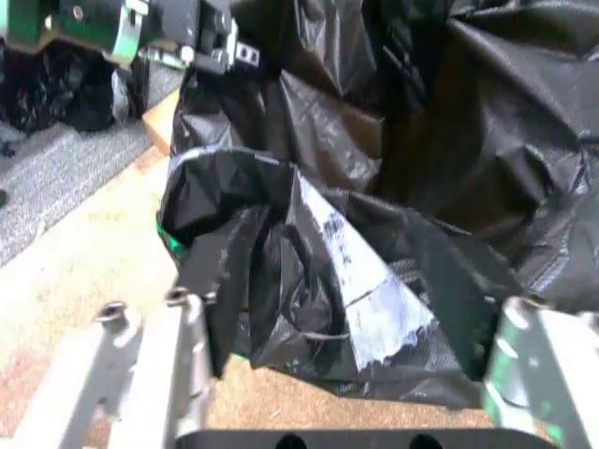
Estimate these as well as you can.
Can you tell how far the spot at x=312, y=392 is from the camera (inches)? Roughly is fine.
19 inches

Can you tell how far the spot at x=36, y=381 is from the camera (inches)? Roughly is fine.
19 inches

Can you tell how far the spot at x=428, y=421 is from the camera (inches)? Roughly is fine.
18 inches

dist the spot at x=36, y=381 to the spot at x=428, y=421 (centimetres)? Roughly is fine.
62 centimetres

